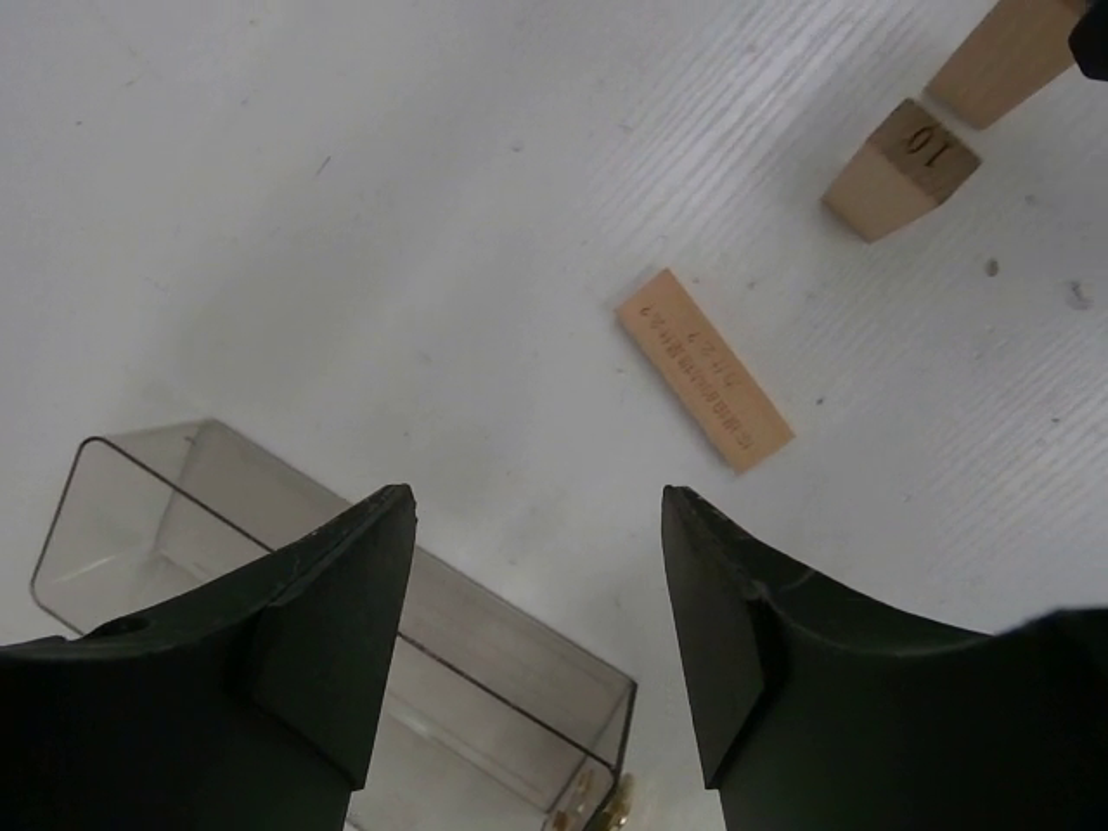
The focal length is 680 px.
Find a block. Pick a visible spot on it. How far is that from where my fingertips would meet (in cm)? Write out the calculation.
Where the fingertips would meet: pixel (532, 499), depth ≈ 14.9 cm
Block: pixel (913, 163), depth ≈ 16.2 cm
Forward = object depth - fingertip depth = 16.2 - 14.9 = 1.3 cm
Right of the fingertips ≈ 9.2 cm
Down from the fingertips ≈ -7.9 cm
Total distance = √(forward² + right² + down²) = √(1.3² + 9.2² + (-7.9)²) = 12.2 cm
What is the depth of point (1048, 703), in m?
0.04
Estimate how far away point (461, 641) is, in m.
0.29
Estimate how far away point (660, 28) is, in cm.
23.9
